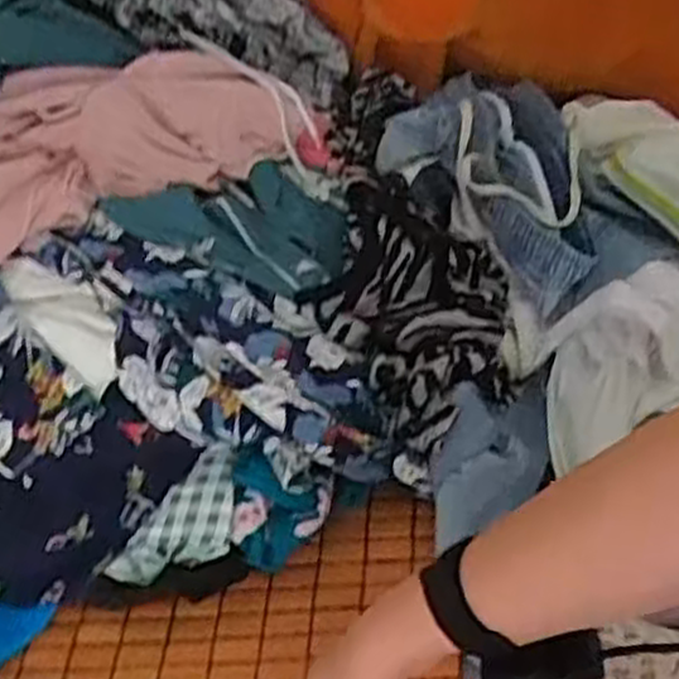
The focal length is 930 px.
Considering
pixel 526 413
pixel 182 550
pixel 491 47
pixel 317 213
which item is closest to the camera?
pixel 182 550

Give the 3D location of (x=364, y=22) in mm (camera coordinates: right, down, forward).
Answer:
(28, -338, 1033)

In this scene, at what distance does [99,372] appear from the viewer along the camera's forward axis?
774 mm

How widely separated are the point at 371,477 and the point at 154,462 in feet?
0.586

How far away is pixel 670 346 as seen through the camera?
80.4 cm

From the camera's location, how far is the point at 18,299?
81.3cm

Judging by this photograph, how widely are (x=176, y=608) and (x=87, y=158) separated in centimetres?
40.9

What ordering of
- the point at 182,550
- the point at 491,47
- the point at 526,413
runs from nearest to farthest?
the point at 182,550
the point at 526,413
the point at 491,47

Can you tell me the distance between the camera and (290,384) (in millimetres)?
747

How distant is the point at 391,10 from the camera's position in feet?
4.131

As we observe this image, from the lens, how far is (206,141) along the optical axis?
87.0cm

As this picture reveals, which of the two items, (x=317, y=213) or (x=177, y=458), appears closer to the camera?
(x=177, y=458)

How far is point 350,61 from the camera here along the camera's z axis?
1054 millimetres

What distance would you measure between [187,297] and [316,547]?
9.19 inches

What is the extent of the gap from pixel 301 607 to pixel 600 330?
1.163ft

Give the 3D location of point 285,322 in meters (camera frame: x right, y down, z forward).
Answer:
(-0.046, -0.014, 0.818)

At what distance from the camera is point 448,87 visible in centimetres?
102.2

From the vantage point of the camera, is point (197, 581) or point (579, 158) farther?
point (579, 158)

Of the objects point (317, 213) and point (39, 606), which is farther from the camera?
point (317, 213)

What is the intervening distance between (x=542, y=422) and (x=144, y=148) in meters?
0.434

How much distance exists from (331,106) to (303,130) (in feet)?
0.382

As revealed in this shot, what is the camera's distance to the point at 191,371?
76.5cm

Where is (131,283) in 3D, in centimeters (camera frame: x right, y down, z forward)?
(-17.2, -4.6, 80.2)
